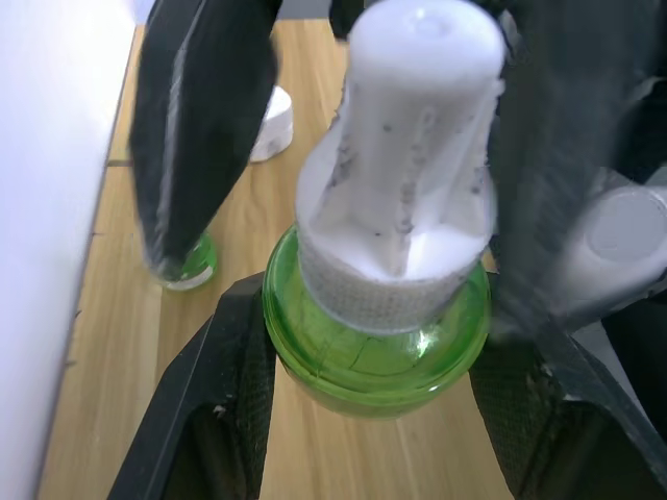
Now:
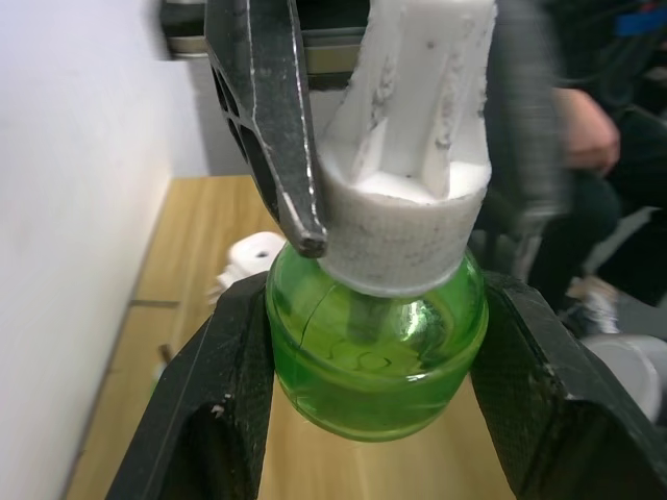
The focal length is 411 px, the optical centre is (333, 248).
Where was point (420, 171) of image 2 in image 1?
moved
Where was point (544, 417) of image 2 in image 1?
on the gripper
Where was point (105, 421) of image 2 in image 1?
[97, 282]
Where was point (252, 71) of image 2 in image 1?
moved
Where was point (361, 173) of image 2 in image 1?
moved
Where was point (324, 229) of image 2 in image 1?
moved
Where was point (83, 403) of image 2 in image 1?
[70, 264]
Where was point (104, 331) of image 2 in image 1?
[80, 191]
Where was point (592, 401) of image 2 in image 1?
on the gripper
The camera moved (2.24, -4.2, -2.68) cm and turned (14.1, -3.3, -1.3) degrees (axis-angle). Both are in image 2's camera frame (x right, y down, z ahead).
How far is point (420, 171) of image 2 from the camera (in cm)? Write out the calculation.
Same point in image 1: it moved, so can't triangulate
Depth by eye ≈ 5.2 cm
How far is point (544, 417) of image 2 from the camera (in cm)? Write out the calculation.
Same point in image 1: it moves with the camera, so can't triangulate
Depth by eye ≈ 6.0 cm
